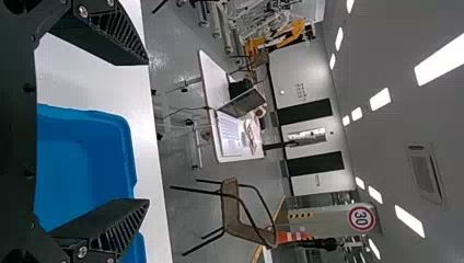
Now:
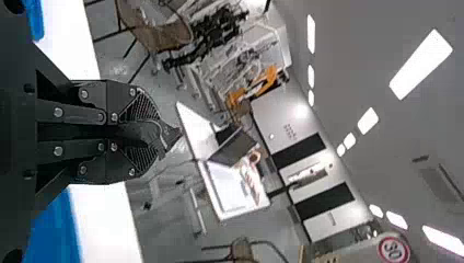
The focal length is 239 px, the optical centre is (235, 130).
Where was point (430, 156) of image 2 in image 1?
[425, 147]
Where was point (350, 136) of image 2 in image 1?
[359, 110]
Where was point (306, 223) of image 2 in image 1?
[293, 179]
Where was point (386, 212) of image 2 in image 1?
[368, 186]
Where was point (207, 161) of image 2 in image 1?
[217, 110]
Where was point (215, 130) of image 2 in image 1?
[229, 82]
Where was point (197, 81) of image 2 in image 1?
[220, 20]
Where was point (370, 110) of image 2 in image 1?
[385, 89]
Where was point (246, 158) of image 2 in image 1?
[253, 112]
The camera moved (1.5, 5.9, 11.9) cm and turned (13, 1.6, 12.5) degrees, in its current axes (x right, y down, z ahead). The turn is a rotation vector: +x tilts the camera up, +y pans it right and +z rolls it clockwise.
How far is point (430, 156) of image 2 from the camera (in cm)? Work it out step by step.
In image 1: (425, 147)
Lens distortion: small
Corrected for the turn = (425, 147) rotated by (-13, -1.6, -12.5) degrees = (423, 160)
Parallax in x = 423 - 430 = -7 px, too small to triangulate
Depth ≈ 330.0 cm
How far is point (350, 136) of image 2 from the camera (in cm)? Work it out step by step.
In image 1: (359, 110)
Lens distortion: small
Corrected for the turn = (359, 110) rotated by (-13, -1.6, -12.5) degrees = (349, 139)
Parallax in y = 139 - 136 = 3 px, too small to triangulate
Depth ≈ 679.9 cm
